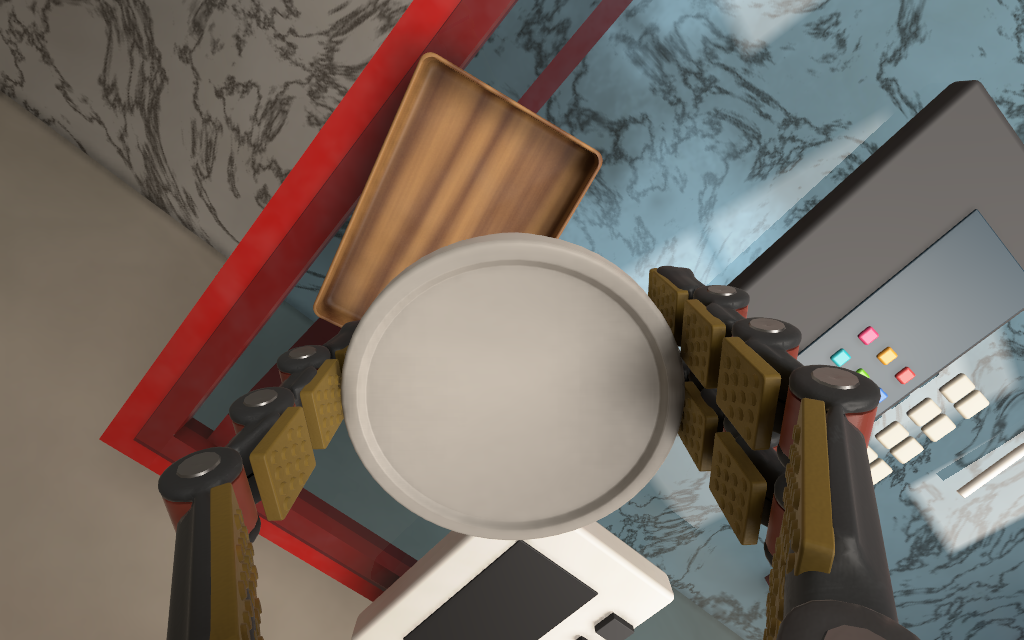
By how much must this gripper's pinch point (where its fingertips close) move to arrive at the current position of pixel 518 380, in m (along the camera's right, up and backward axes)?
(0.002, -0.007, 0.022)

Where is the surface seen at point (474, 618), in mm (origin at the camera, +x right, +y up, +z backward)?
(-50, -401, -682)

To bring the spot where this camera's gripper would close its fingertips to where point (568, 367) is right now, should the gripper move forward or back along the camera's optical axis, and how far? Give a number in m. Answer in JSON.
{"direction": "back", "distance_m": 0.024}

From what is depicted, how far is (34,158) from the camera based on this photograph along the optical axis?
127.9 centimetres

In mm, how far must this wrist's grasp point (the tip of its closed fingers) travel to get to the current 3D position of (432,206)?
415

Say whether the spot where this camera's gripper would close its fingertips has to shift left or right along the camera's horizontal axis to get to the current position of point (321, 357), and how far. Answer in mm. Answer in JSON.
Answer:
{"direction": "left", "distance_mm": 56}

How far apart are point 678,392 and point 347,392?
9.5 centimetres

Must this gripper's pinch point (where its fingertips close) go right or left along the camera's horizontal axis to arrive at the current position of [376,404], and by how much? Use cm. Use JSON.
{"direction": "left", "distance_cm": 4.0}

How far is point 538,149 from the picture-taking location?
53.1 cm

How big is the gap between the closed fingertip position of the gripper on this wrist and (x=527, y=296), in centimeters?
3.6

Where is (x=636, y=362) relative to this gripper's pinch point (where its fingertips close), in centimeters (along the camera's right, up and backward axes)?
(3.6, -0.2, 2.4)

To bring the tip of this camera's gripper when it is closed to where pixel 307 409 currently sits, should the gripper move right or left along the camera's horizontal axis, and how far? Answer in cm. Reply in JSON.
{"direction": "left", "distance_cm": 5.3}

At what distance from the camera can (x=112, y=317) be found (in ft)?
3.600

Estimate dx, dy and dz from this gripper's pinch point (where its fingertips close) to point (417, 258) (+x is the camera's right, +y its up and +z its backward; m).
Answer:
(-0.107, 0.079, -0.405)

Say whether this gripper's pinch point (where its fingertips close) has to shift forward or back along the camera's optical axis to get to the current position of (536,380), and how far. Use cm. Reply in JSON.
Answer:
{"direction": "back", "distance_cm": 2.2}

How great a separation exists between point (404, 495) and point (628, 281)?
95 millimetres

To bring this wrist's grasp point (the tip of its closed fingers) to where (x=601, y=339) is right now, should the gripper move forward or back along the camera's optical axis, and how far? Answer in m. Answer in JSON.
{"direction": "back", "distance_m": 0.027}

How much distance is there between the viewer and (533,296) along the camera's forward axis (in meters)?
0.137

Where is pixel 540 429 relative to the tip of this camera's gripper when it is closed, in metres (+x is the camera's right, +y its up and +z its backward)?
(0.009, -0.023, 0.016)

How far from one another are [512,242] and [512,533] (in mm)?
96
